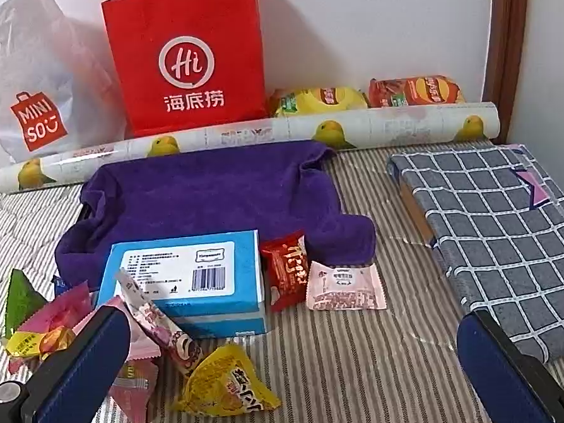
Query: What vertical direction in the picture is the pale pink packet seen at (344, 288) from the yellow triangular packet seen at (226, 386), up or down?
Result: up
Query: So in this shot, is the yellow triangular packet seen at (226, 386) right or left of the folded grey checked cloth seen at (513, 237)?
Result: left
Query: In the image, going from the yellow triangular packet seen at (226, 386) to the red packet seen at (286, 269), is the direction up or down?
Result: up
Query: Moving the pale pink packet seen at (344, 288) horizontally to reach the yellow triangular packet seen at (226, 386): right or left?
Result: left
